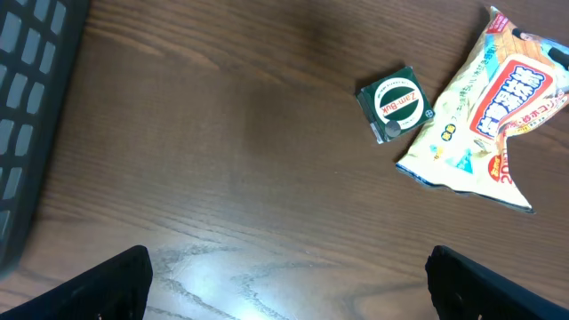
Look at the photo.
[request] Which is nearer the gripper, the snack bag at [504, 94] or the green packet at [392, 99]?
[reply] green packet
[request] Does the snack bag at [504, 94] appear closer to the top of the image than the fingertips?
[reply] yes
